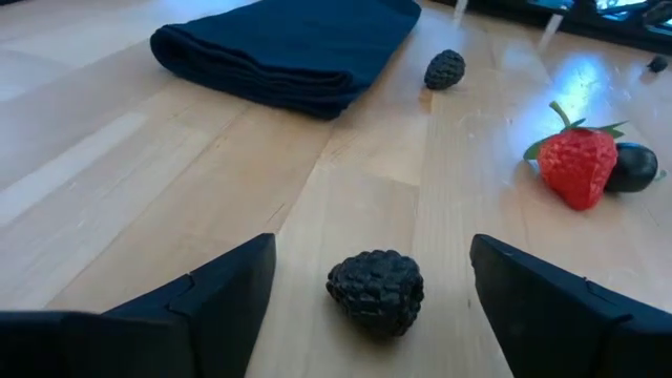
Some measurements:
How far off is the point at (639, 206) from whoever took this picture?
About 16.5 centimetres from the camera.
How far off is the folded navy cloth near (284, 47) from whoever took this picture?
About 18.9 centimetres from the camera.
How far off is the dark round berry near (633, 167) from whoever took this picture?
About 15.7 centimetres from the camera.
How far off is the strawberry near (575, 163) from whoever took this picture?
About 14.8 centimetres from the camera.
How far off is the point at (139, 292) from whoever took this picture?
About 9.5 centimetres from the camera.
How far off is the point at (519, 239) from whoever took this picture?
About 13.5 centimetres from the camera.
